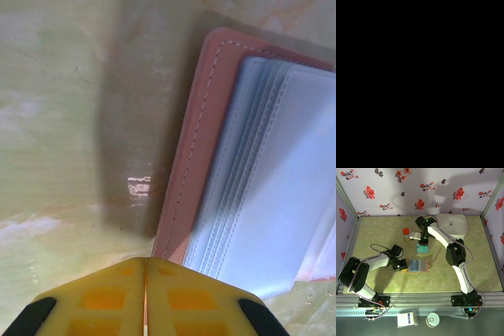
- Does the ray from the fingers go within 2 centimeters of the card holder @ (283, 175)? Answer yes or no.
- no
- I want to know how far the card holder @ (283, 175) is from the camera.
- roughly 9.3 centimeters
